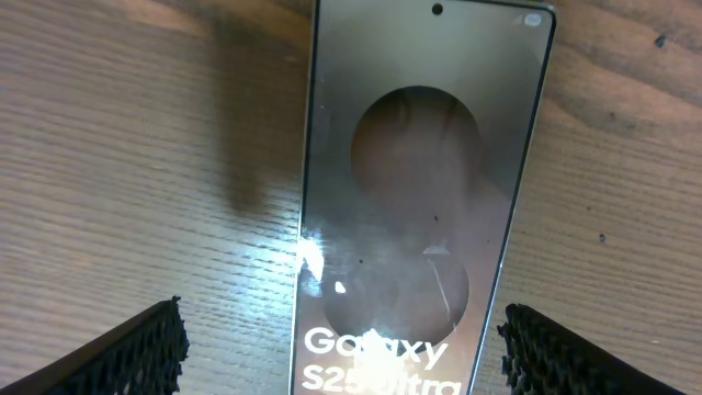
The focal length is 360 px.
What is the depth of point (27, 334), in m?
0.15
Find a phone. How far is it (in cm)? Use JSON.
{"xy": [428, 67], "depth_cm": 11.4}
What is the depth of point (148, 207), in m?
0.14
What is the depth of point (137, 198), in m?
0.13
